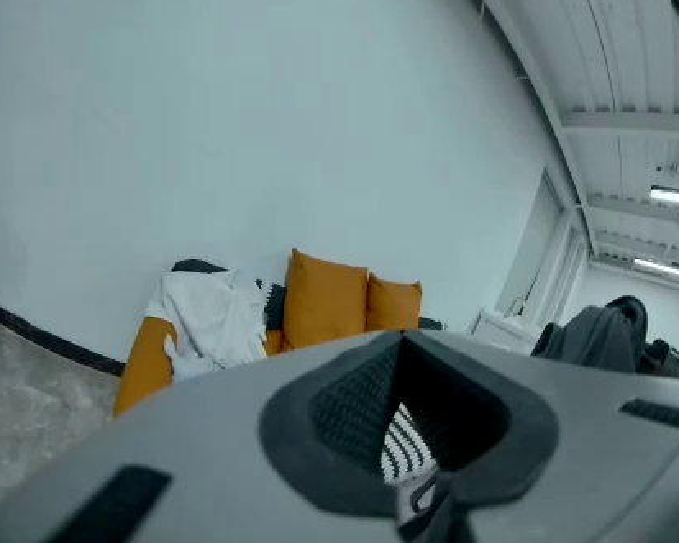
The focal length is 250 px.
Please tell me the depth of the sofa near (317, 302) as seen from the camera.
885 millimeters.
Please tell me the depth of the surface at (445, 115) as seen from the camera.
967 millimeters.
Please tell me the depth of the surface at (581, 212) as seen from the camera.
2547 millimeters.
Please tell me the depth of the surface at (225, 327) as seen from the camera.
659 millimeters.
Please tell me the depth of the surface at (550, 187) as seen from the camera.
2101 millimeters.
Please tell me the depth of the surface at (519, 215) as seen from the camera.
1590 millimeters.
